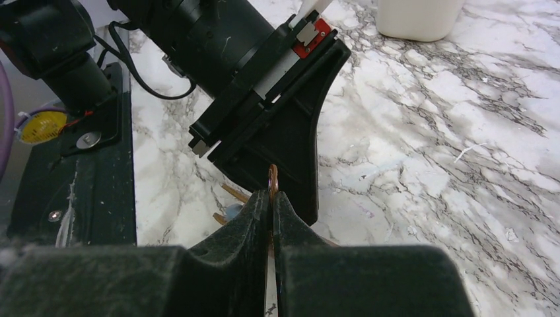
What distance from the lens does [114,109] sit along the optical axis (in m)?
0.38

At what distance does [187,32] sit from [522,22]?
0.45 metres

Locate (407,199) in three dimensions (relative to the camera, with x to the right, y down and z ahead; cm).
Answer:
(10.5, 3.3, 23.9)

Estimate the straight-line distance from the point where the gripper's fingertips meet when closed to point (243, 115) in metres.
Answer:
0.05

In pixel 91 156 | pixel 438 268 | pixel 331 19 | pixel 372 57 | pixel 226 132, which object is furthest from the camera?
pixel 331 19

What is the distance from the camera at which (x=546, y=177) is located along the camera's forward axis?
233 millimetres

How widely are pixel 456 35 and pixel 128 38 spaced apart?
0.56m

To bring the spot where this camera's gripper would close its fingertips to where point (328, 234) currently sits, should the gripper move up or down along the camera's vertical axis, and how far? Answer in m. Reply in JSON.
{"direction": "down", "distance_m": 0.041}

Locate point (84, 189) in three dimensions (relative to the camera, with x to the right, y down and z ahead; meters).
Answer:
(-0.209, 0.032, 0.301)

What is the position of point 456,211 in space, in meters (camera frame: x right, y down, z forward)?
(0.139, 0.040, 0.226)

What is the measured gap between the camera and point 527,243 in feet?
0.67

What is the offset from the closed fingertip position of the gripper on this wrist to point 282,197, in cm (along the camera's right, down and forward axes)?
(0.6, -0.2, -1.9)

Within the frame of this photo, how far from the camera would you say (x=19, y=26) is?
0.28m

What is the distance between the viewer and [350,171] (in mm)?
266

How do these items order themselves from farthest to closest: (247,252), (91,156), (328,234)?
(91,156), (328,234), (247,252)

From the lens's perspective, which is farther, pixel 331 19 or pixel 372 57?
pixel 331 19

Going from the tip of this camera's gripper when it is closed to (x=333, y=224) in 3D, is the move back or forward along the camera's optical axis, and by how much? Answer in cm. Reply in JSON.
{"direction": "forward", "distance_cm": 8.6}

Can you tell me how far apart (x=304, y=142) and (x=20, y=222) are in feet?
1.00

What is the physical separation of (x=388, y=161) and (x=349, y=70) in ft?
0.51

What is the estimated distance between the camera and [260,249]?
0.10 metres

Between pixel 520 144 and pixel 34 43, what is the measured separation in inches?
19.10

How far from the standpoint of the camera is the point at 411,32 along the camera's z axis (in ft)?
1.24

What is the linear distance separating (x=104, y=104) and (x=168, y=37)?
0.953 feet

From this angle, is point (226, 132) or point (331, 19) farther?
point (331, 19)

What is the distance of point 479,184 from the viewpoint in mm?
237

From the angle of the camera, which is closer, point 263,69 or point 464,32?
point 263,69

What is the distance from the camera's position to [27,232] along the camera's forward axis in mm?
273
